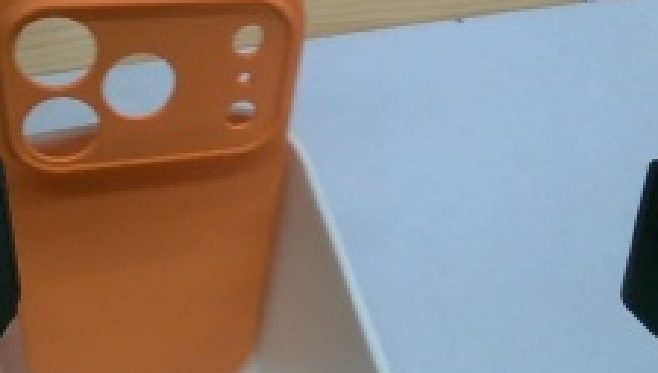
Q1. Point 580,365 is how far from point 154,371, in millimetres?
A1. ~191mm

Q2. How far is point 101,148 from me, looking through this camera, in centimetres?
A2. ~14.8cm

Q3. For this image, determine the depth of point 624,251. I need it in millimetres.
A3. ~336mm

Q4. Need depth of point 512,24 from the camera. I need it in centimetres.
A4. ~38.2cm

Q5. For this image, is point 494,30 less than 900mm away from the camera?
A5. yes

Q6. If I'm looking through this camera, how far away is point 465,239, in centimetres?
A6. ~30.8cm

